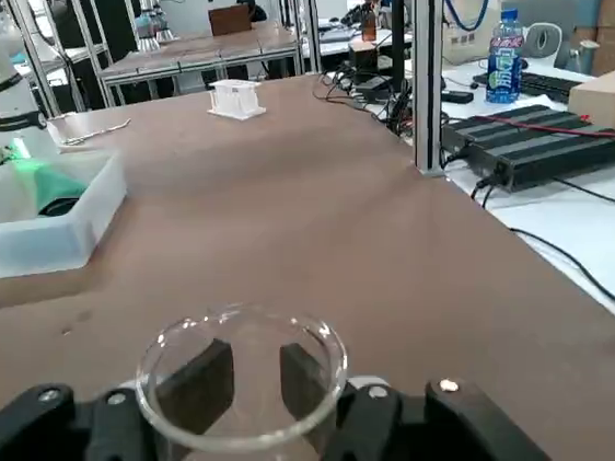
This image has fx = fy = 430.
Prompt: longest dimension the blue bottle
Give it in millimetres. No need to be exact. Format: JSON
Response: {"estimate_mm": 233}

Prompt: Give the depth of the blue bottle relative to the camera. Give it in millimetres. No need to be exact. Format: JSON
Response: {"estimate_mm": 1091}

